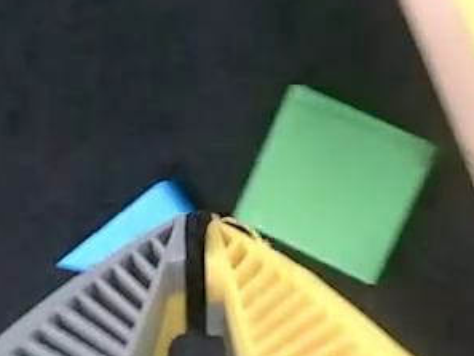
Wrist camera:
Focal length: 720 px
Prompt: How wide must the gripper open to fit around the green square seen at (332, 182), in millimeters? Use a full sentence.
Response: A gripper closing on the green square seen at (332, 182) needs an opening of about 36 mm.

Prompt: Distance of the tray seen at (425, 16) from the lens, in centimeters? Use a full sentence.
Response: Measured from the camera, the tray seen at (425, 16) is 16.4 cm away.

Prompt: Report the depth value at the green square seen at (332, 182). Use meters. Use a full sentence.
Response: The estimated depth of the green square seen at (332, 182) from the camera is 0.165 m.

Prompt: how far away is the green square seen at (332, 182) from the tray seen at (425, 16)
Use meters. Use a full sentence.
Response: A straight line from the tray seen at (425, 16) to the green square seen at (332, 182) would be 0.043 m long.

